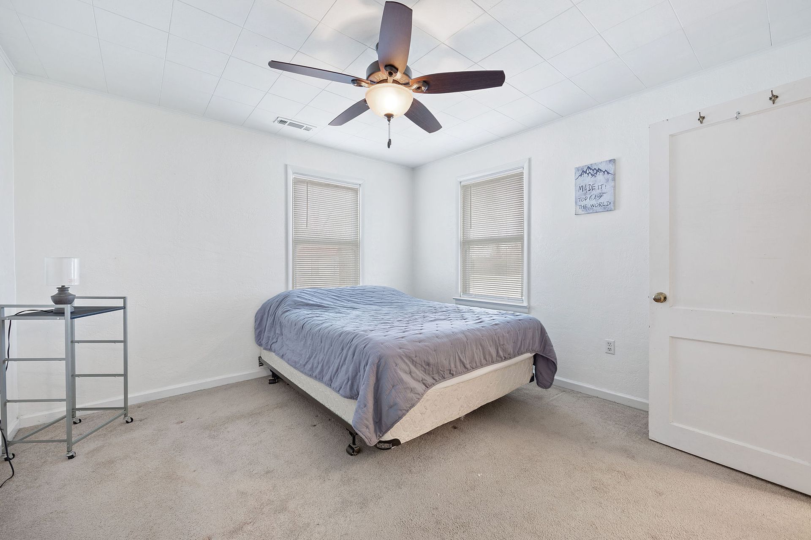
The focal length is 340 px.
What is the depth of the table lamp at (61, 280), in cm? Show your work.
Endpoints: (62, 257), (62, 313)
Real span: about 34.1 cm
Apparent span = 313 - 257 = 56 px
Distance = focal length * real span / apparent span = 340 * 34.1 / 56 = 207.0 cm
